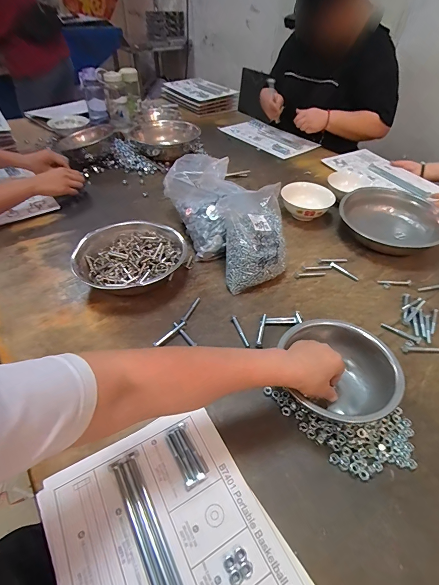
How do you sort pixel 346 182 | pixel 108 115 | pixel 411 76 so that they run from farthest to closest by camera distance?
1. pixel 411 76
2. pixel 108 115
3. pixel 346 182

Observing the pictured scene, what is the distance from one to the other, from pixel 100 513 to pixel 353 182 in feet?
3.349

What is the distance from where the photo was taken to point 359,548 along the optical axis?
14.40 inches

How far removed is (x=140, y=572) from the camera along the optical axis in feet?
1.115

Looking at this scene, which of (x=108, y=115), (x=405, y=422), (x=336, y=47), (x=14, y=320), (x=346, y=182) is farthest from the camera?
(x=108, y=115)

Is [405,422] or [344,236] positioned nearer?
[405,422]

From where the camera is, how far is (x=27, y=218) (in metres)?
0.820

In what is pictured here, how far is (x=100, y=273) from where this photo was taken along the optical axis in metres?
0.645

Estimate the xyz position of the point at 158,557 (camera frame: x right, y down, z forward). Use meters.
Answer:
(-0.069, 0.299, 0.351)

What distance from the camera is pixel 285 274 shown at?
0.705m

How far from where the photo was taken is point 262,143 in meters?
1.308

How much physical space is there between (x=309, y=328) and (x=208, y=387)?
23.9cm

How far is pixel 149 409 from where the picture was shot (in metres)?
0.320

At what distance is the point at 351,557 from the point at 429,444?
194 millimetres

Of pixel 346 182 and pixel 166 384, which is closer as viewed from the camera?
pixel 166 384

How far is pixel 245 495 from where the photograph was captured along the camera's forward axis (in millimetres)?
393

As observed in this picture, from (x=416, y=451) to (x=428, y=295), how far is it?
1.190ft

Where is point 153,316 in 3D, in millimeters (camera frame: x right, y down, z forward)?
(-129, 48, 609)

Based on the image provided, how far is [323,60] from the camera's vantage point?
1.275 meters

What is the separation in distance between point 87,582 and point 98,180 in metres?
0.998

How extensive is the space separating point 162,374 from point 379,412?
0.289 m

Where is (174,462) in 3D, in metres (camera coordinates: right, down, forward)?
(-0.059, 0.226, 0.412)

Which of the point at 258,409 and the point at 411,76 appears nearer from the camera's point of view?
the point at 258,409
